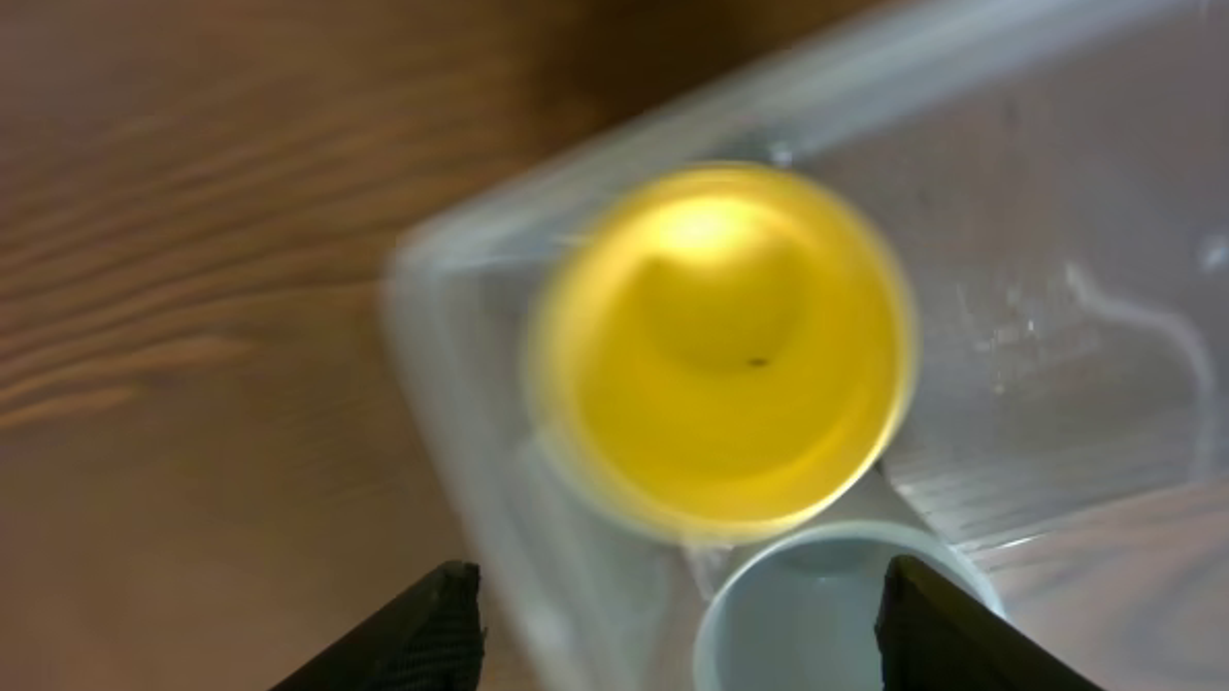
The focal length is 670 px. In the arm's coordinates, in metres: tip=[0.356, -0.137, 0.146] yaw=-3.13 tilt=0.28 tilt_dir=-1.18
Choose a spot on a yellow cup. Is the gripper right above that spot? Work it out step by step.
Yellow cup: at (722, 353)
Where the gripper would land: (688, 457)
Gap right in the image ≈ 0.007 m
Gap up in the image ≈ 0.022 m
Image right, in the arm's axes = (cos(yaw), sin(yaw)) = (cos(-3.13), sin(-3.13)) = (-1.000, -0.012)
Image up, in the arm's axes = (-sin(yaw), cos(yaw)) = (0.012, -1.000)
Move = gap right × image right + gap up × image up = 0.007 × (-1.000, -0.012) + 0.022 × (0.012, -1.000) = (-0.007, -0.022) m
New position = tip + move = (0.356, -0.137) + (-0.007, -0.022) = (0.349, -0.159) m
Distance to move = √((-0.007)² + (-0.022)²) = 0.023 m
Lined up (within 0.02 m)? 0.023 ≥ 0.02, so no
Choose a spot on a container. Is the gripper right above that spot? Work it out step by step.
Container: at (1065, 128)
Where the gripper would land: (688, 457)
Gap right in the image ≈ 0.114 m
Gap up in the image ≈ 0.084 m
Image right, in the arm's axes = (cos(yaw), sin(yaw)) = (cos(-3.13), sin(-3.13)) = (-1.000, -0.012)
Image up, in the arm's axes = (-sin(yaw), cos(yaw)) = (0.012, -1.000)
Move = gap right × image right + gap up × image up = 0.114 × (-1.000, -0.012) + 0.084 × (0.012, -1.000) = (-0.113, -0.085) m
New position = tip + move = (0.356, -0.137) + (-0.113, -0.085) = (0.243, -0.222) m
Distance to move = √((-0.113)² + (-0.085)²) = 0.141 m
Lined up (within 0.02 m)? 0.141 ≥ 0.02, so no
